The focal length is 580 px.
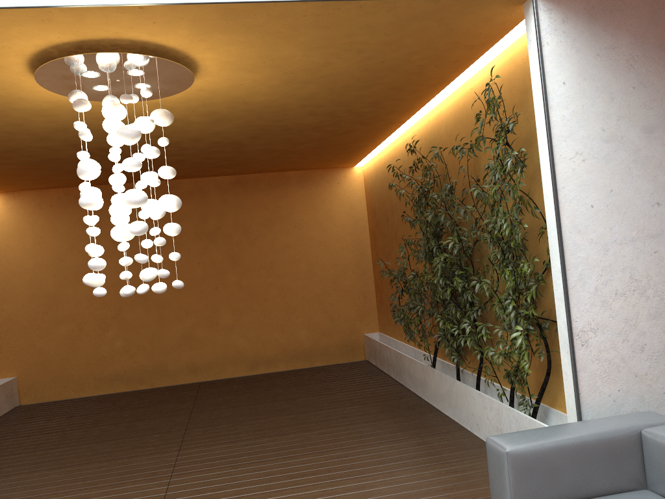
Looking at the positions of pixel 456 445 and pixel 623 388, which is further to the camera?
pixel 456 445

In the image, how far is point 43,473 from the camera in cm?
496

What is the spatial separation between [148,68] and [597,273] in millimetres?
3033

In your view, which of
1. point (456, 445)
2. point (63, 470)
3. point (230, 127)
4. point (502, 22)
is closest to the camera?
point (502, 22)

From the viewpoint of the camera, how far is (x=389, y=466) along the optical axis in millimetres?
4307

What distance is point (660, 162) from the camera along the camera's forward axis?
3425 millimetres

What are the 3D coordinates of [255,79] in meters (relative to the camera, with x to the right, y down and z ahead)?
(-0.58, -1.28, 4.34)

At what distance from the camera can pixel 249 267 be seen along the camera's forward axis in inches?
341

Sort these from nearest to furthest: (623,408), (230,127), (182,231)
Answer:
(623,408) < (230,127) < (182,231)

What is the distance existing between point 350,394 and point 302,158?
319 cm

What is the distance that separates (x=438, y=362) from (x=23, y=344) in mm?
5787

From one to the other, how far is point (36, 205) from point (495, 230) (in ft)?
22.2

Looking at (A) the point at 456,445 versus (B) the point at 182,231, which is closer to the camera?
(A) the point at 456,445

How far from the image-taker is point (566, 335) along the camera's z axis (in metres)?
3.33

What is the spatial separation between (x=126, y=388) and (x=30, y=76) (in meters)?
5.56

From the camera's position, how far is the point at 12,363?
8.07 meters

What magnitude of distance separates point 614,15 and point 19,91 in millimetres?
3968

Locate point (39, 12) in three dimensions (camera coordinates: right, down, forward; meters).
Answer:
(-1.50, -1.22, 2.95)

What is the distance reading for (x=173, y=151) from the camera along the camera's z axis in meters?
6.58

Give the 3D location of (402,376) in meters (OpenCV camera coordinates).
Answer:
(0.84, 1.53, 6.93)

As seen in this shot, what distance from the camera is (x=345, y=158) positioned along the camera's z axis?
8138mm

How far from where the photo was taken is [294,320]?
8735mm

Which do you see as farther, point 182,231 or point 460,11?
point 182,231
